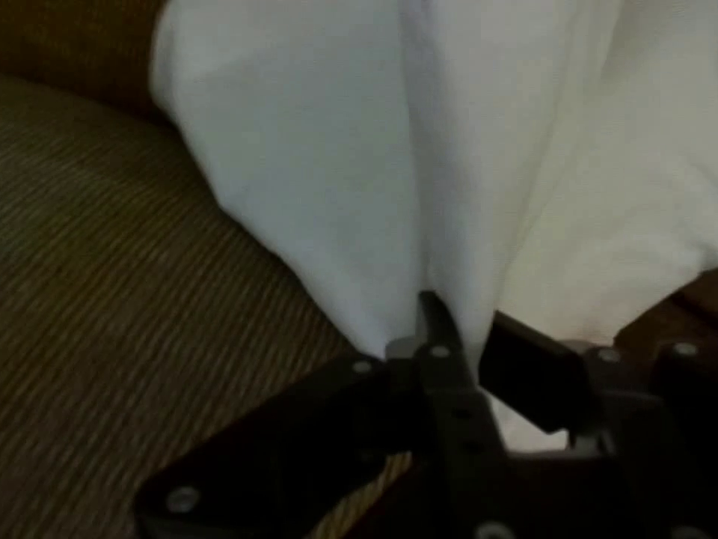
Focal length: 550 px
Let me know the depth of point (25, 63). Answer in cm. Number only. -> 27.0
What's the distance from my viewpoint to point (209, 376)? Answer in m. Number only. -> 0.174
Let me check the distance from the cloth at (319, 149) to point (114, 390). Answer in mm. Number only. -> 101
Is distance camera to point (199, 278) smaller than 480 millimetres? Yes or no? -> Yes
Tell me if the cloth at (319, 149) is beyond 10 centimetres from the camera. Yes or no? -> Yes
